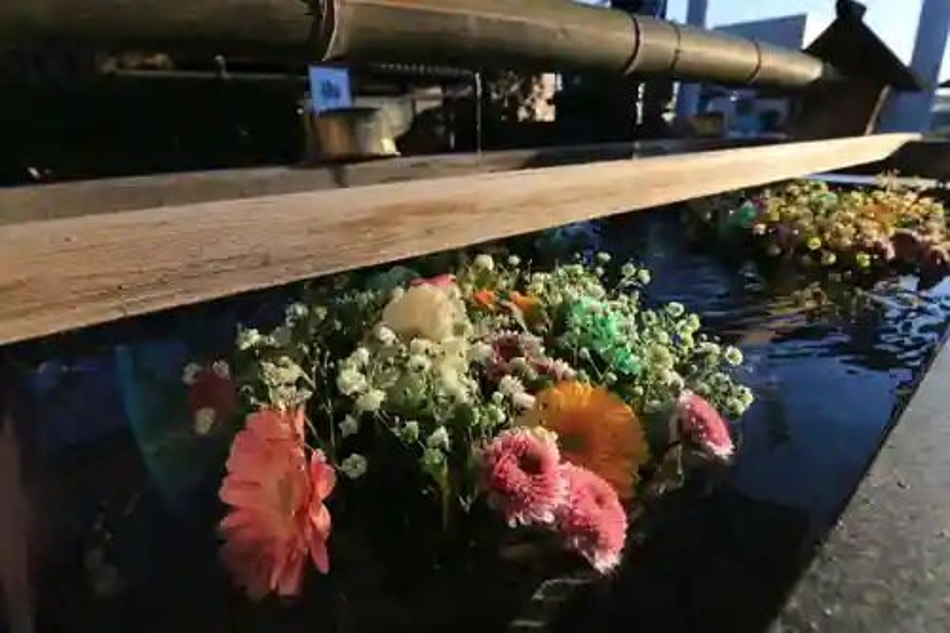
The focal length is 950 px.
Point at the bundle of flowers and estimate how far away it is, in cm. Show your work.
Location: (460, 413)
Edges: (198, 432), (741, 360)
Apparent size = √((741 - 198)² + (432 - 360)²) = 548 px
Actual size ≈ 33.5 cm
Depth = focal length × actual size / apparent size = 950 × 33.5 / 548 = 58.1 cm
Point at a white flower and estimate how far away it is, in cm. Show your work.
Location: (424, 314)
Edges: (382, 316), (464, 312)
Apparent size = √((464 - 382)² + (316 - 312)²) = 82 px
Actual size ≈ 5.2 cm
Depth = focal length × actual size / apparent size = 950 × 5.2 / 82 = 60.2 cm
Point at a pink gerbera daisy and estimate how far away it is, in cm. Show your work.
Location: (274, 506)
Edges: (274, 409), (274, 590)
Apparent size = 590 - 409 = 181 px
Actual size ≈ 9.9 cm
Depth = focal length × actual size / apparent size = 950 × 9.9 / 181 = 52.0 cm
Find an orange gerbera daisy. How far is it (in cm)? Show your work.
Location: (593, 432)
Edges: (544, 390), (637, 468)
Apparent size = √((637 - 544)² + (468 - 390)²) = 121 px
Actual size ≈ 7.5 cm
Depth = focal length × actual size / apparent size = 950 × 7.5 / 121 = 58.9 cm
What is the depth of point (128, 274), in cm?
43.1
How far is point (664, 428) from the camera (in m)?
0.622
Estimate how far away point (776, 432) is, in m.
0.762
